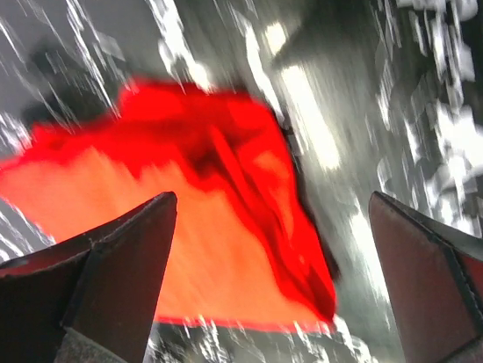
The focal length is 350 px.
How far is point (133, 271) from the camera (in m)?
0.104
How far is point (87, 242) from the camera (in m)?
0.091
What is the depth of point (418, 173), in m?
0.195
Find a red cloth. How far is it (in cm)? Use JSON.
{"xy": [246, 264], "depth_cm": 23.5}
